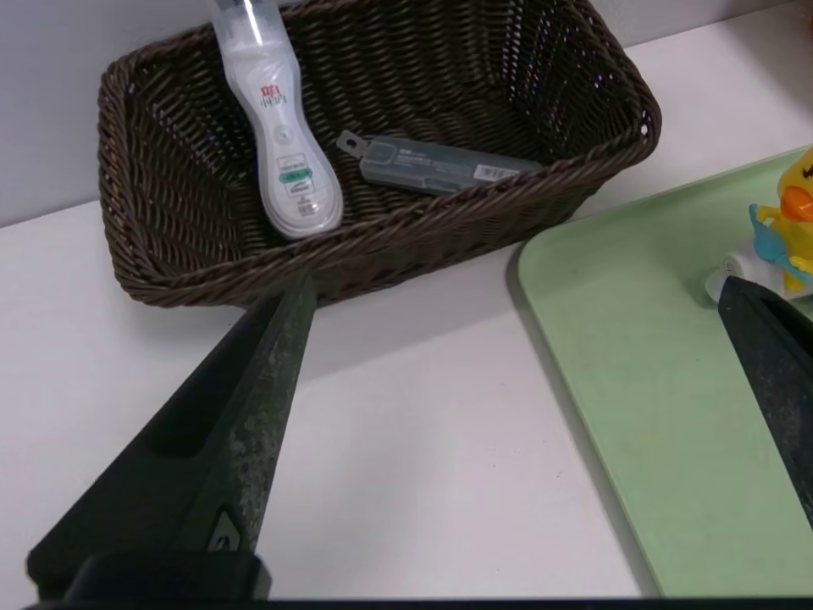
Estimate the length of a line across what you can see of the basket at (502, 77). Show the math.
Physical span ~ 30.5 cm
Edges: (101, 205), (638, 72)
Span in pixels = sqrt((638 - 101)**2 + (205 - 72)**2) = 553 px
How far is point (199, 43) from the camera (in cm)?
34.4
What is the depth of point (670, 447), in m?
0.304
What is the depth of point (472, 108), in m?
0.433
